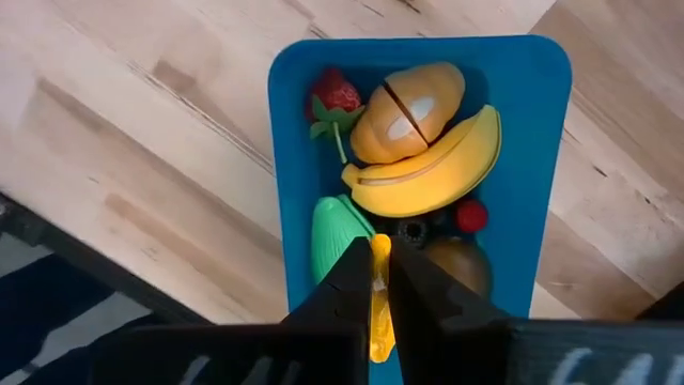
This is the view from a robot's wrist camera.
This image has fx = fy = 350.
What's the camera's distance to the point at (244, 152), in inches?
Close to 8.8 inches.
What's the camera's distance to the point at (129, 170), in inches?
Close to 9.1 inches.
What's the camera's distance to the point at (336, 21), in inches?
Close to 7.7 inches.
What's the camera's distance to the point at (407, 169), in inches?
Close to 7.7 inches.
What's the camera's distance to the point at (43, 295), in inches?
Close to 10.6 inches.
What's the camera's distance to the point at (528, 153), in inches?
Close to 6.8 inches.
